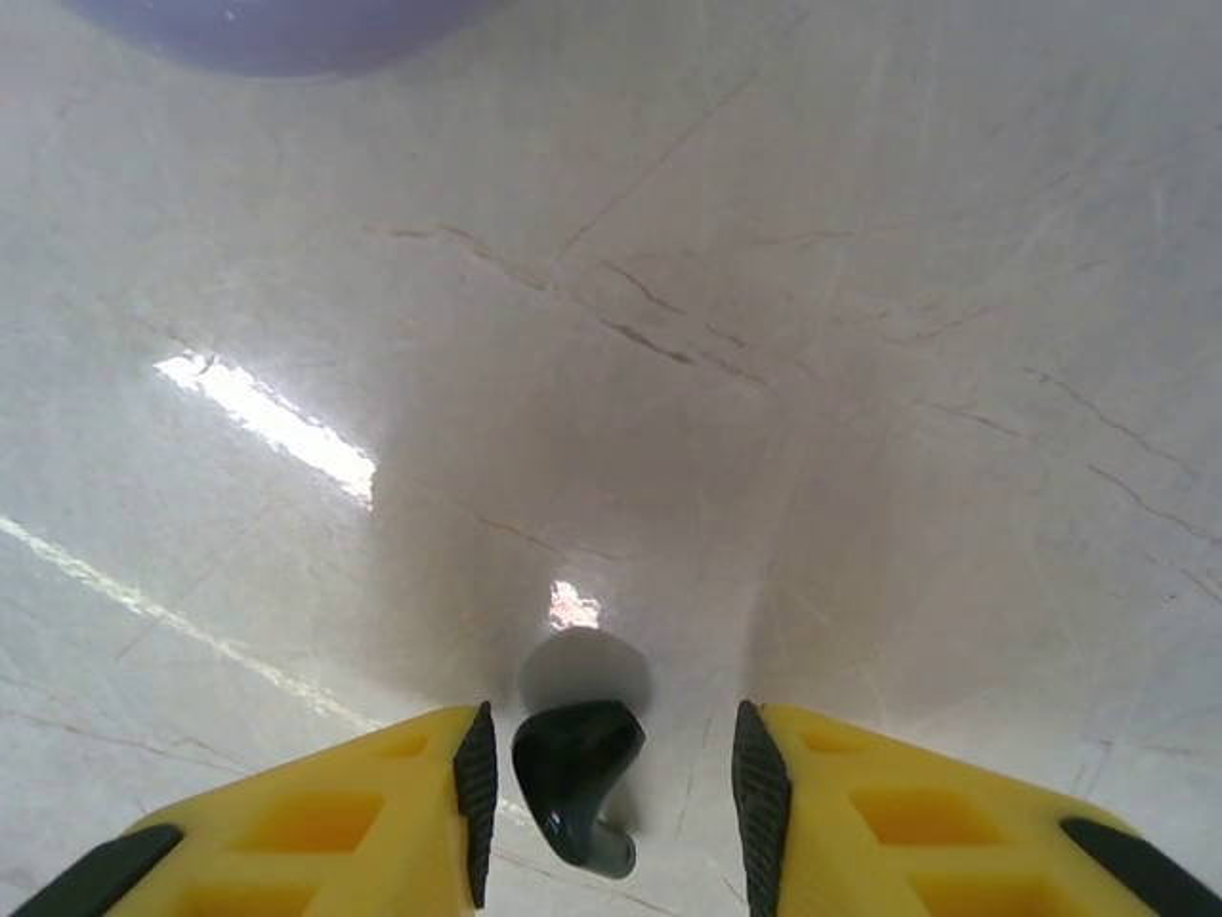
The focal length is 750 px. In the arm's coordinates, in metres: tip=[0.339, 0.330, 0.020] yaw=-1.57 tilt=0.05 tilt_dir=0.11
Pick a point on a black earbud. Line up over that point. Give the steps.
Black earbud: pixel (579, 761)
Spot straight below the gripper: (614, 744)
Offset right in the picture: about -0.004 m
Offset up in the picture: about 0.000 m
Picture right, in the arm's axes = (cos(yaw), sin(yaw)) = (cos(-1.57), sin(-1.57)) = (0.001, -1.000)
Picture up, in the arm's axes = (-sin(yaw), cos(yaw)) = (1.000, 0.001)
Move = offset right * picture right + offset up * picture up = -0.004 * (0.001, -1.000) + 0.000 * (1.000, 0.001) = (0.000, 0.004) m
New position = tip + move = (0.339, 0.330) + (0.000, 0.004) = (0.339, 0.334) m
Distance to move = sqrt(0.000^2 + 0.004^2) = 0.004 m
Lined up already (within 0.02 m)? 0.004 < 0.02, so yes
